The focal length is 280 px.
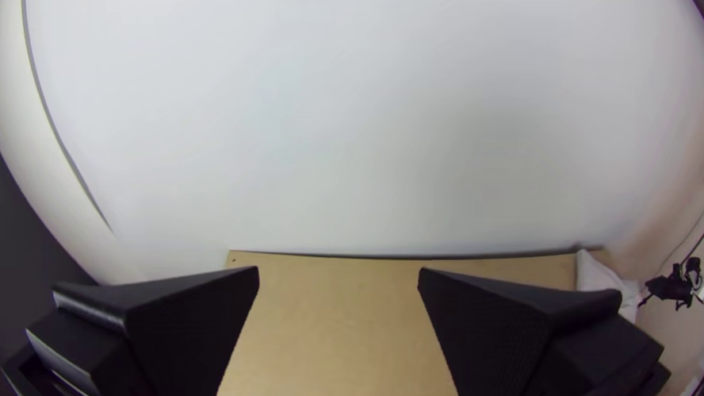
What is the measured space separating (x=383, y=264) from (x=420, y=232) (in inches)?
4.33

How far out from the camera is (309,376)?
1.343 ft

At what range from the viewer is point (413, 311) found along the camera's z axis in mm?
517

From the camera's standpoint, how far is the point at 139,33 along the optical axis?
0.24 meters

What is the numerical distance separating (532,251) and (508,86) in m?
0.54

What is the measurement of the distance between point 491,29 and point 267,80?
30.2 cm

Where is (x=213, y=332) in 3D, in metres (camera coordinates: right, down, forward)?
(-0.041, 0.040, 0.067)

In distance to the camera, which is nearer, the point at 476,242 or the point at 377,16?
the point at 377,16

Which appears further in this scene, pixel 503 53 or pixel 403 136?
pixel 403 136

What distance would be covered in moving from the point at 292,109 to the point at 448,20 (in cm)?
24.0

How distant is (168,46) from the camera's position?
0.884ft

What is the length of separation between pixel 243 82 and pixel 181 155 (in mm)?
184

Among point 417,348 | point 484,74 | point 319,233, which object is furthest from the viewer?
point 319,233

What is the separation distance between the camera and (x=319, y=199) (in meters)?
0.49

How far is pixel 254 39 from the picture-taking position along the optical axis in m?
0.28

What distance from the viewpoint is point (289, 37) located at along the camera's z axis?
0.944ft

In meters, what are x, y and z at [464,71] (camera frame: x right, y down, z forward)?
(0.153, -0.170, 0.317)

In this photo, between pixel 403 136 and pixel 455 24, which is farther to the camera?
pixel 403 136

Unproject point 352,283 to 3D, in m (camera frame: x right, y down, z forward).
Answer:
(0.002, 0.180, 0.558)

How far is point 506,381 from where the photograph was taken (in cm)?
4.9

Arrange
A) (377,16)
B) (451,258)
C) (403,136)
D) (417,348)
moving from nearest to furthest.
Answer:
(377,16)
(403,136)
(417,348)
(451,258)

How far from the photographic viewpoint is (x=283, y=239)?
563 mm

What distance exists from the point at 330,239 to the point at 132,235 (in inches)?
21.30
